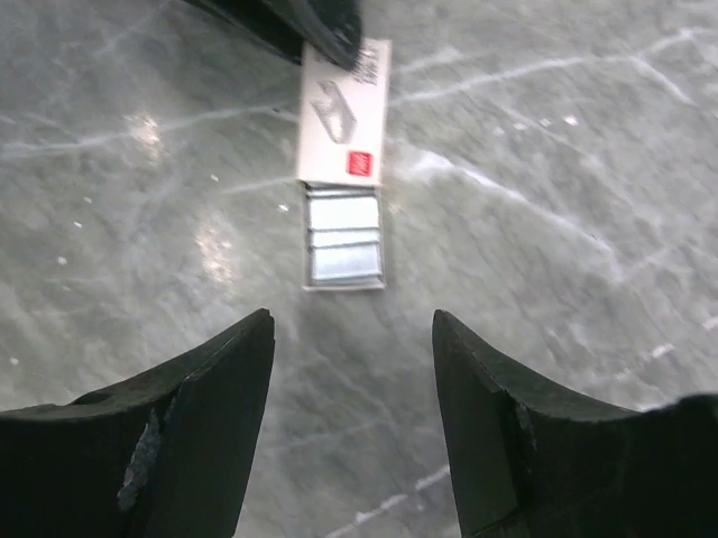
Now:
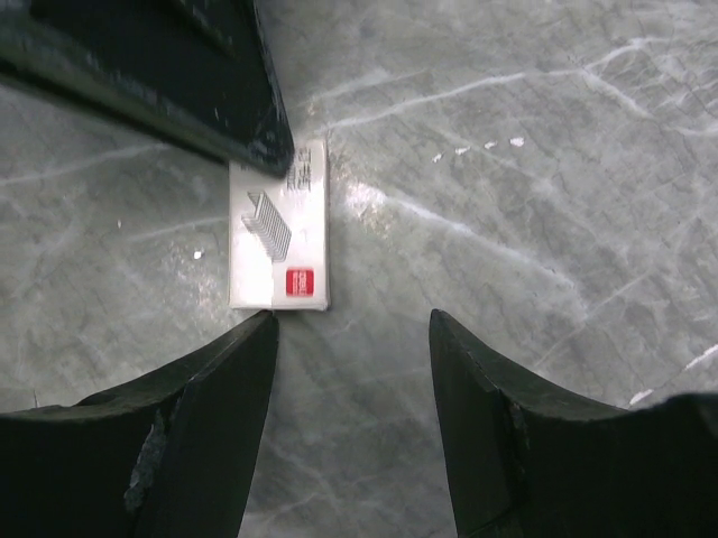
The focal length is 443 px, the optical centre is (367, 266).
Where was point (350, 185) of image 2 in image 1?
[421, 153]
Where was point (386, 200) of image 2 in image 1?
[452, 168]
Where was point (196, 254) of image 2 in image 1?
[281, 208]
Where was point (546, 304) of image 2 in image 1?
[586, 266]
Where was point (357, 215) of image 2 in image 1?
[426, 180]
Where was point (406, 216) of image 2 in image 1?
[468, 184]
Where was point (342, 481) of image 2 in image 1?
[401, 410]
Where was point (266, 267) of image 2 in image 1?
moved
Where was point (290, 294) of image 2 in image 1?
moved
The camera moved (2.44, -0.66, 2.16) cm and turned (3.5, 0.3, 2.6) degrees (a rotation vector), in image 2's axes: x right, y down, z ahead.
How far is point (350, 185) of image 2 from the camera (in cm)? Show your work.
In image 1: (421, 153)
Lens distortion: small
Corrected for the turn = (421, 153) rotated by (-3.5, -0.3, -2.6) degrees = (413, 179)
Shift in x = 413 - 350 = 63 px
Pixels from centre = 413 - 367 = 46 px
Depth = (focal length * move right - pixels from centre * move ahead) / shift = (443 * 2.44 - 46 * 2.16) / 63 = (1080.92 - 99.36) / 63 = 981.56 / 63 = 15.6 cm
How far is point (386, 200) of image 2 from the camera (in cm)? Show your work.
In image 1: (452, 168)
Lens distortion: small
Corrected for the turn = (452, 168) rotated by (-3.5, -0.3, -2.6) degrees = (445, 192)
Shift in x = 445 - 386 = 59 px
Pixels from centre = 445 - 367 = 78 px
Depth = (focal length * move right - pixels from centre * move ahead) / shift = (443 * 2.44 - 78 * 2.16) / 59 = (1080.92 - 168.48) / 59 = 912.44 / 59 = 15.5 cm
